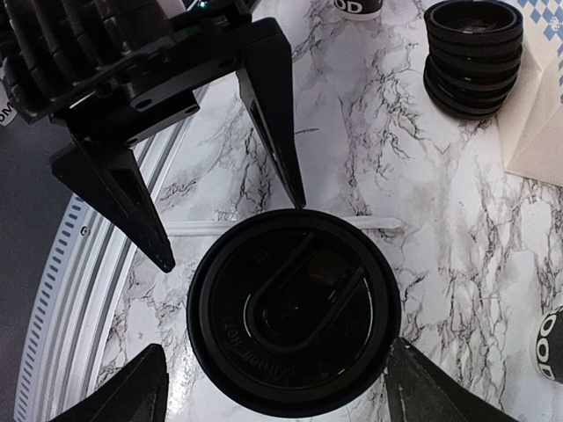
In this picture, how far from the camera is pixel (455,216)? 22.9 cm.
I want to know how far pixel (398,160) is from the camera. 25.5 cm.
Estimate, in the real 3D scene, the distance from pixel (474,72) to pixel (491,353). 23.1 cm.
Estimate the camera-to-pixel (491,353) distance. 18.4 cm.
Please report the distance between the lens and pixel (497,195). 22.7 cm.
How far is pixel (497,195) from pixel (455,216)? 5.4 cm.
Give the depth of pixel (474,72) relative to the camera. 19.5 cm.
